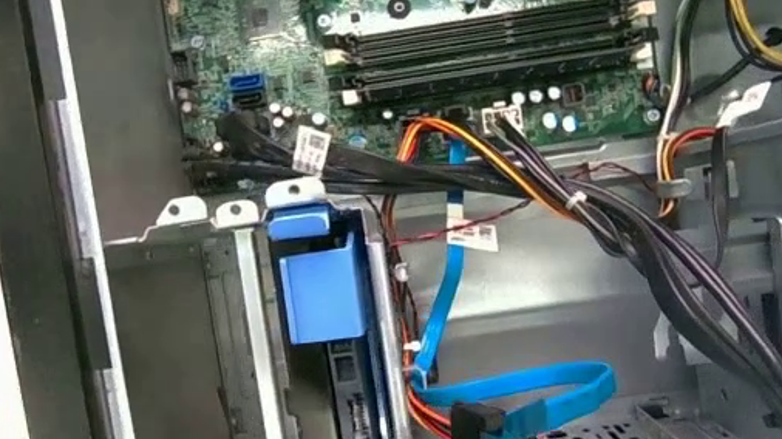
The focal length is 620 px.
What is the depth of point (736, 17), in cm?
28.0
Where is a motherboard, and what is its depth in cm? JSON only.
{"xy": [348, 5], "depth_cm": 31.2}
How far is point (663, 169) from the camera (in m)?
0.291
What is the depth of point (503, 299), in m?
0.335
